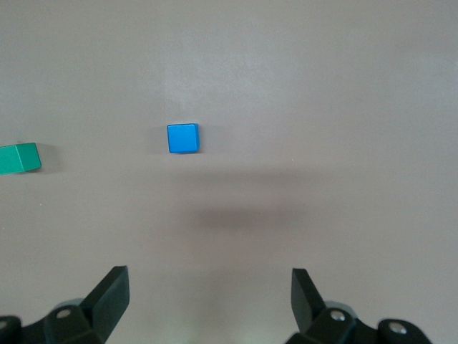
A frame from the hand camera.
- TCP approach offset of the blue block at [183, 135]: 0.339m
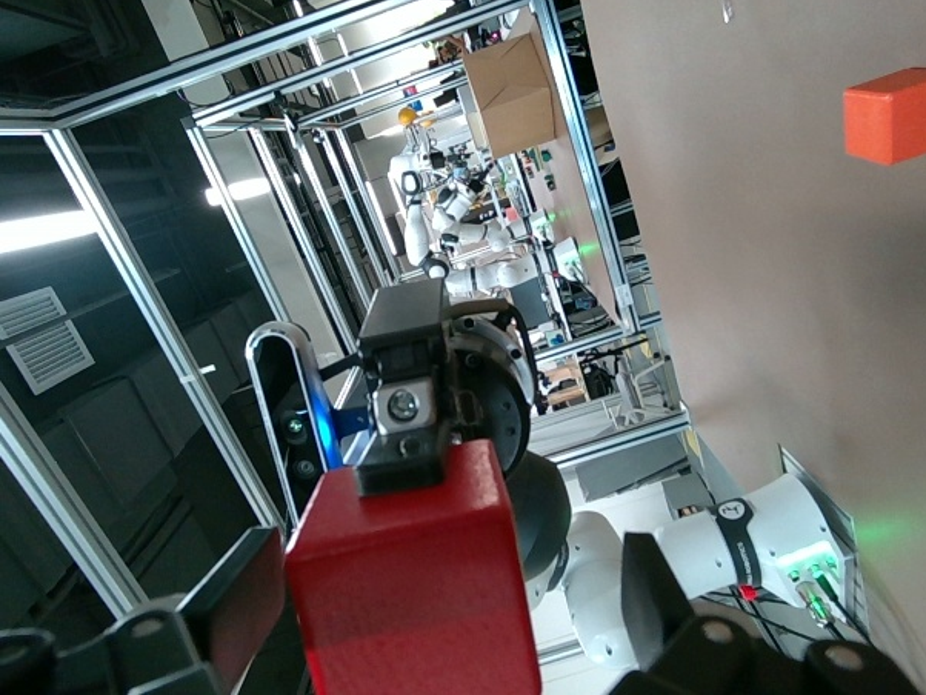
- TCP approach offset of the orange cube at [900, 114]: 0.249m
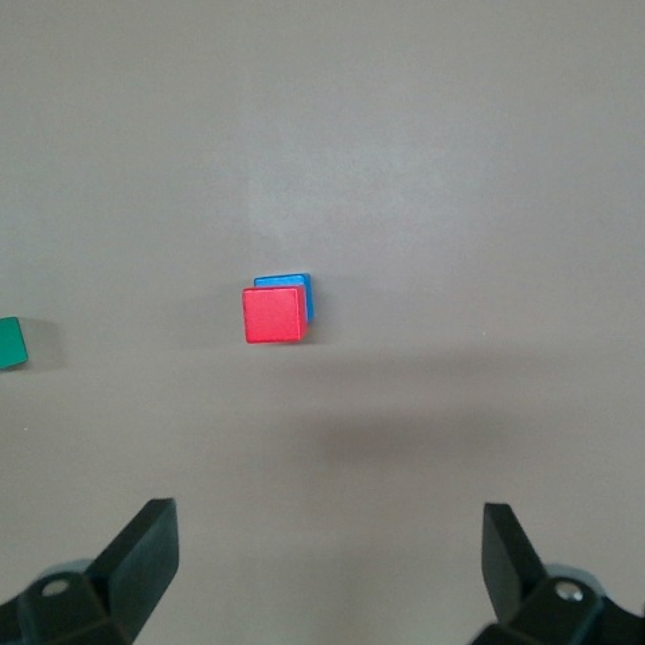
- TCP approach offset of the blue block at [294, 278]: 0.355m
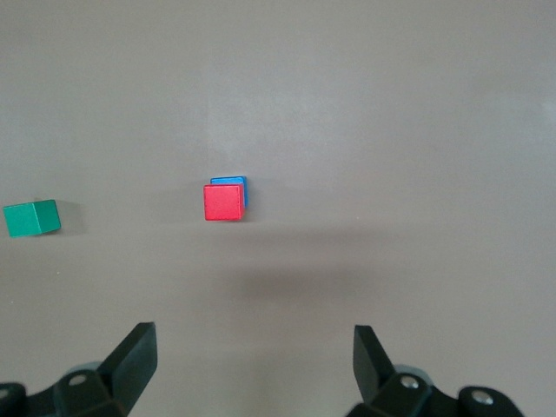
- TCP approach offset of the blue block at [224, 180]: 0.352m
